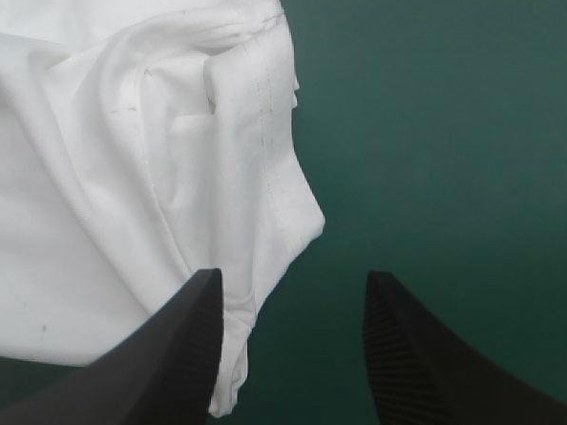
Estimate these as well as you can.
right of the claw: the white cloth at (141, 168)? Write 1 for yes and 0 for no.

0

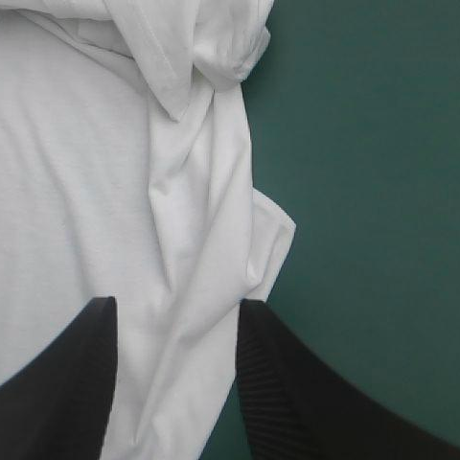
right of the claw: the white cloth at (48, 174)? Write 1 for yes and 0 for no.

0

